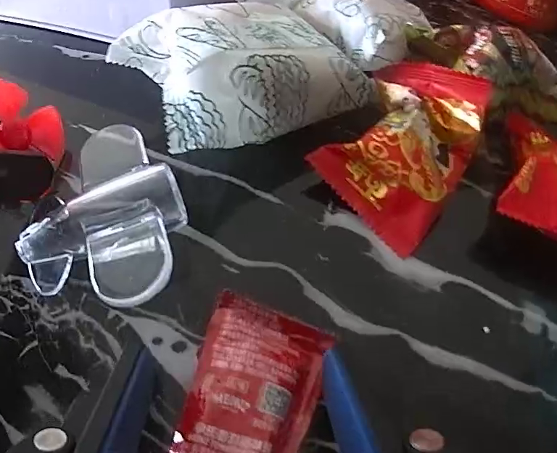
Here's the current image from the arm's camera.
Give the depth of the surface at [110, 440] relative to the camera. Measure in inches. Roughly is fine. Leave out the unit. 3
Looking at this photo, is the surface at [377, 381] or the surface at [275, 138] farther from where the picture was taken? surface at [275, 138]
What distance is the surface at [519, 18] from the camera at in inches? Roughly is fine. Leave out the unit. 12
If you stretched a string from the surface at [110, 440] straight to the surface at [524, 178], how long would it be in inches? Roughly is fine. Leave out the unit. 7
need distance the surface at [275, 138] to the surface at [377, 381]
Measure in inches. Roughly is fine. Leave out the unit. 4
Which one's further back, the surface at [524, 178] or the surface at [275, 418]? surface at [524, 178]
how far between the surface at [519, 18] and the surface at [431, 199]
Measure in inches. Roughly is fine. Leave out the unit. 11
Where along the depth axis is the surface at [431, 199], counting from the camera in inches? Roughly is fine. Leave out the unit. 6
